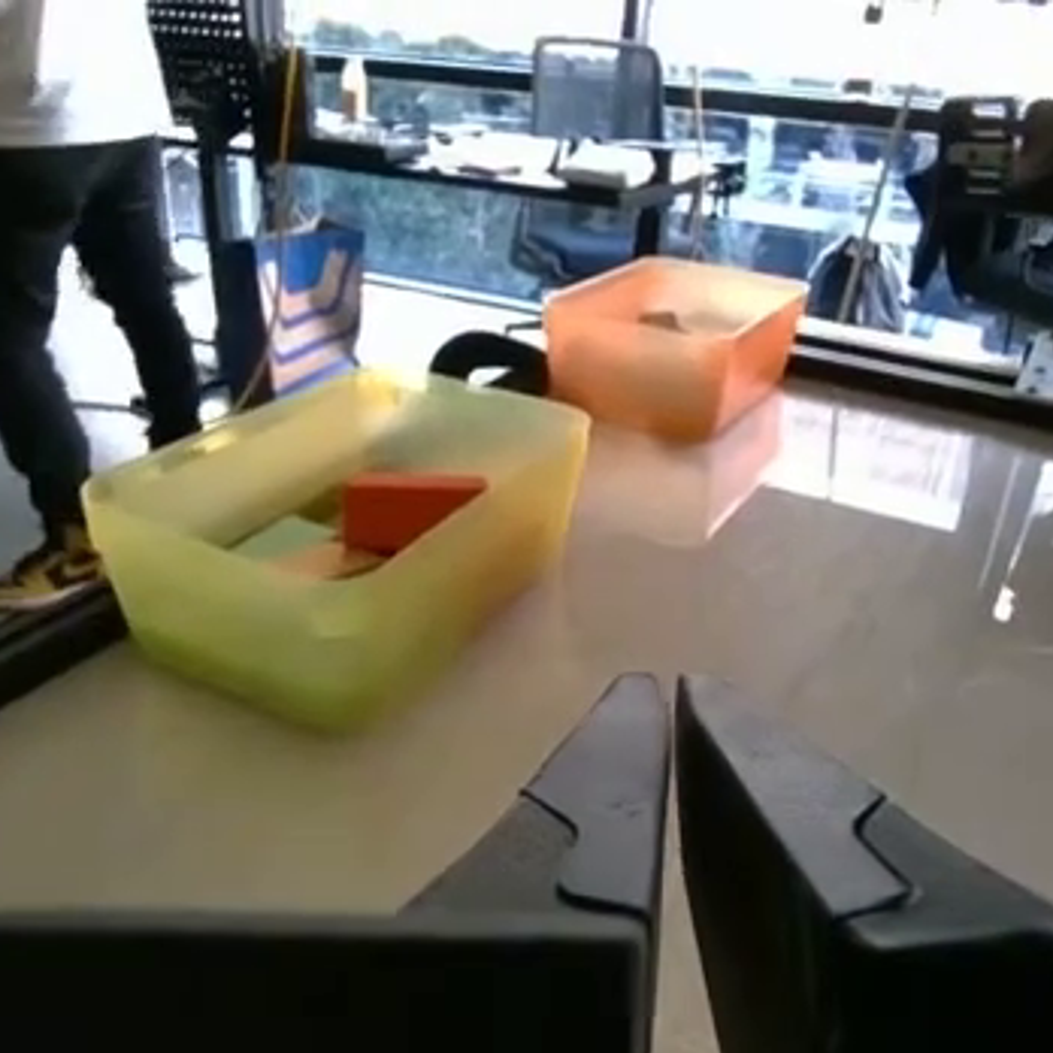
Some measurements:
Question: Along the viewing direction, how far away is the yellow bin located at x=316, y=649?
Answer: From the lens, the yellow bin located at x=316, y=649 is about 31.6 centimetres away.

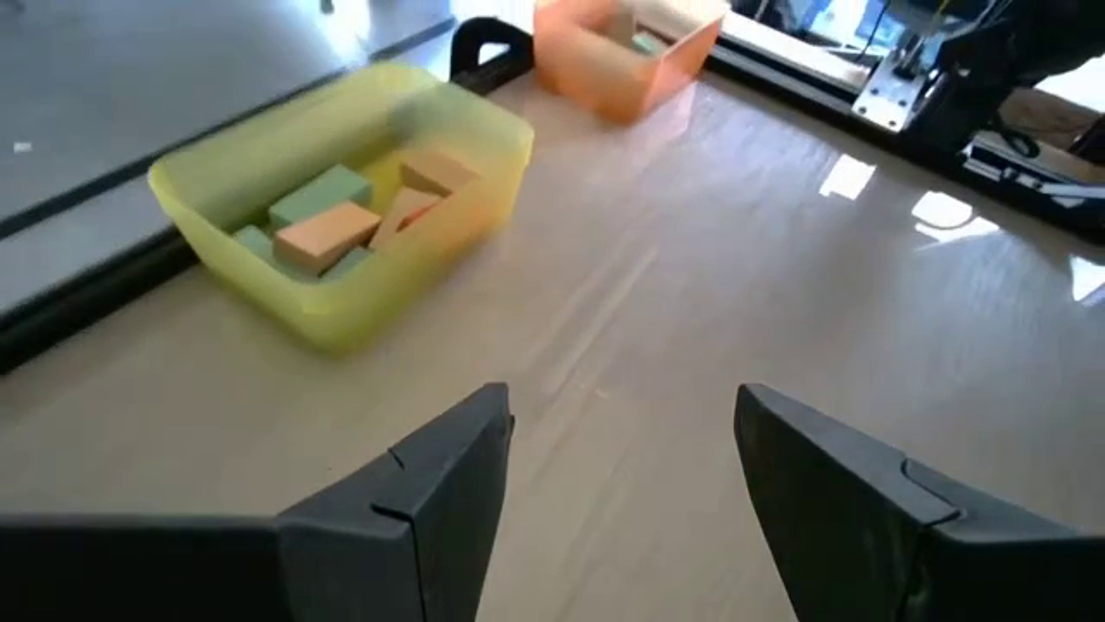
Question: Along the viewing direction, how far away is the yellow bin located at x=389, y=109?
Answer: From the lens, the yellow bin located at x=389, y=109 is about 39.6 centimetres away.

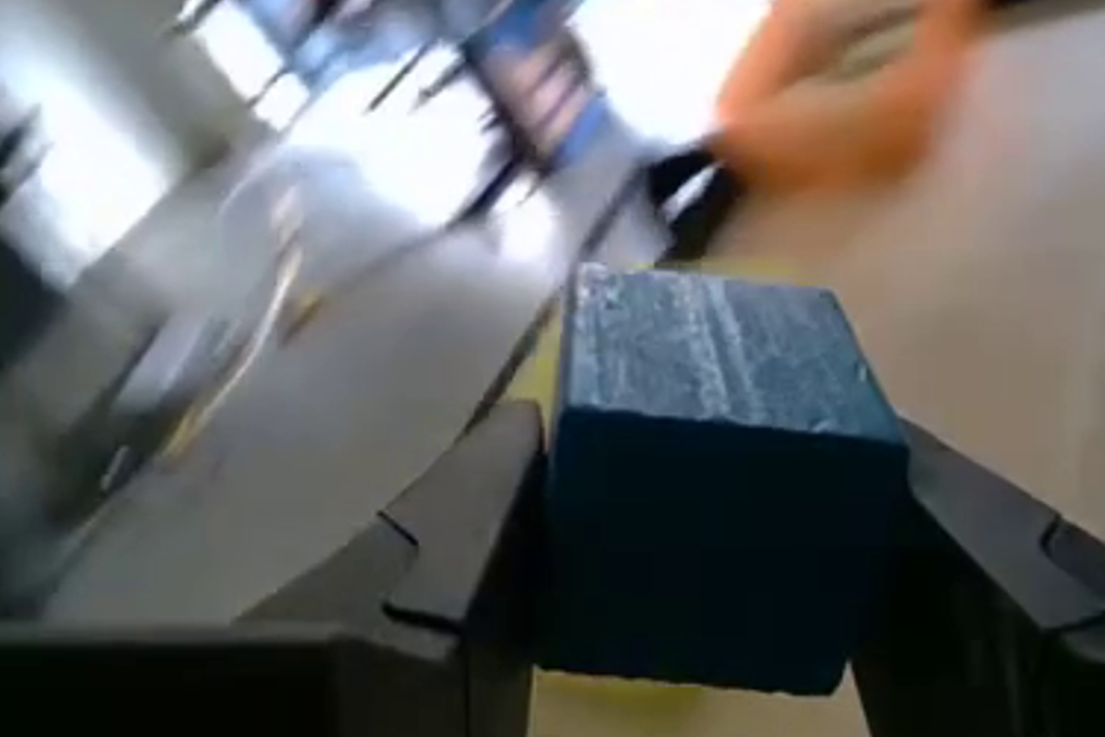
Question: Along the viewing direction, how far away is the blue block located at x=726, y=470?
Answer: From the lens, the blue block located at x=726, y=470 is about 7.7 centimetres away.

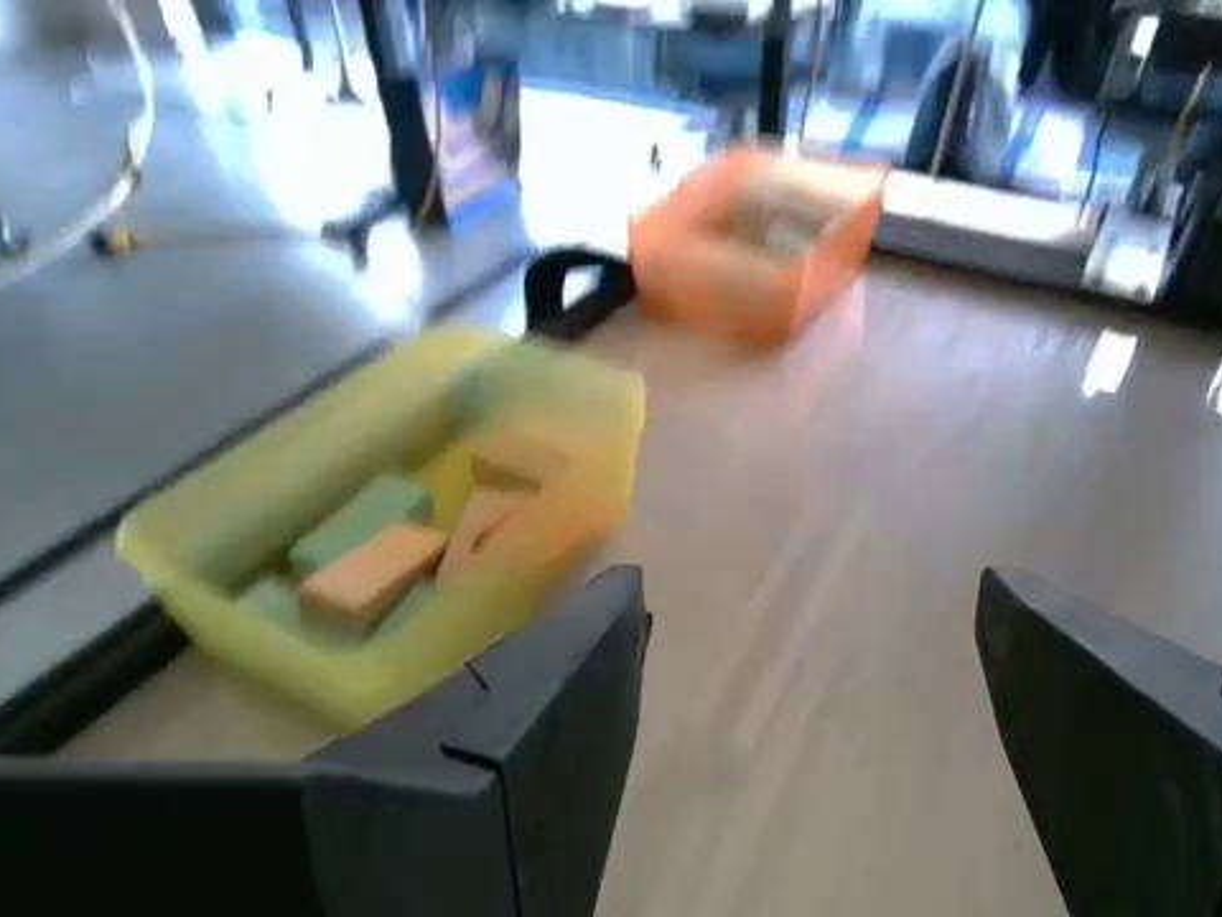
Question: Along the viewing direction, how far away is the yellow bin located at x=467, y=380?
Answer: From the lens, the yellow bin located at x=467, y=380 is about 42.6 centimetres away.

